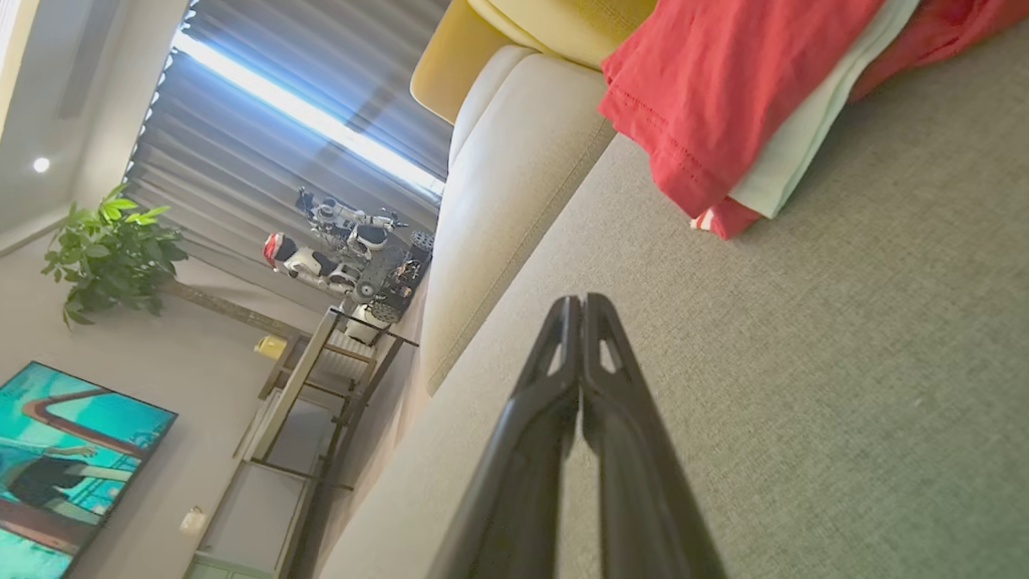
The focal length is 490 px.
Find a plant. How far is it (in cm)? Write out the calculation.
Pixel: (114, 253)
Edges: (95, 209), (132, 308)
Size in the image = sqrt((132 - 95)^2 + (308 - 209)^2) = 106 px
Physical size ≈ 63.0 cm
Distance = focal length * physical size / size in the image = 490 * 63.0 / 106 = 291.2 cm
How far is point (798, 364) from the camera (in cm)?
16.7
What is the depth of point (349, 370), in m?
3.314
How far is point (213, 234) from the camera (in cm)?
373.2
